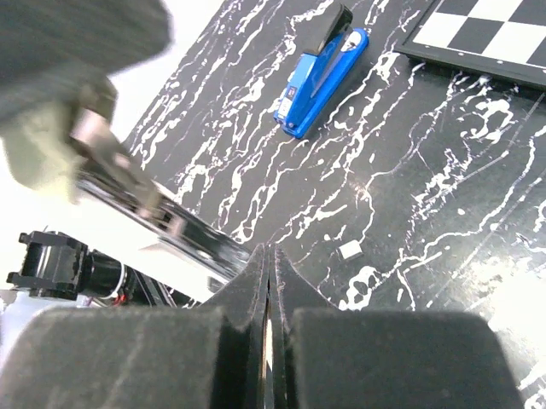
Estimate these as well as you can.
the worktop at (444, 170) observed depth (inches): 12
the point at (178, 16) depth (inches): 25
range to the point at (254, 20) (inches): 21
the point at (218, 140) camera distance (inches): 19
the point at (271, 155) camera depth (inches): 17
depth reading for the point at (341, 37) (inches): 15
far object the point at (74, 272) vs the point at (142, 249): point at (74, 272)
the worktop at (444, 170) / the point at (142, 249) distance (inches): 11
